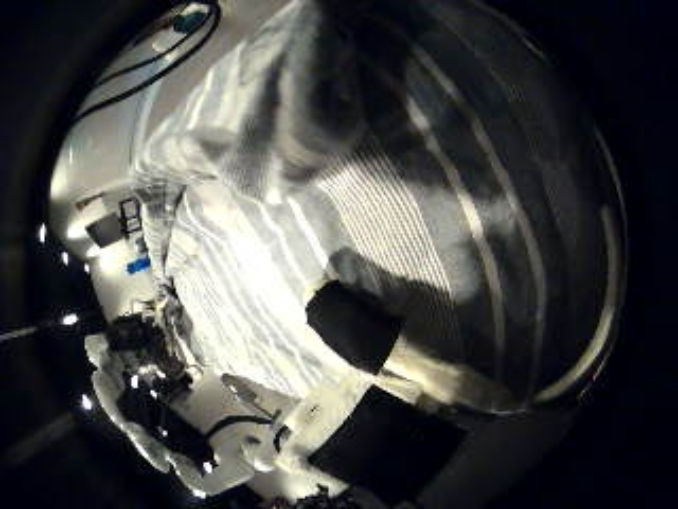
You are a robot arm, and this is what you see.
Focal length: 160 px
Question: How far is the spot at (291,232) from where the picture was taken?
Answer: 6.8 cm.

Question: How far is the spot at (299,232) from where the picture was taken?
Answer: 6.7 cm.

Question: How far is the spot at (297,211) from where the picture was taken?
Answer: 6.5 cm.

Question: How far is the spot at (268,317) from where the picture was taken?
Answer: 9.7 cm.

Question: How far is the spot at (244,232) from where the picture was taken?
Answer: 7.9 cm.

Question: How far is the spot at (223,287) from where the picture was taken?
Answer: 11.3 cm.

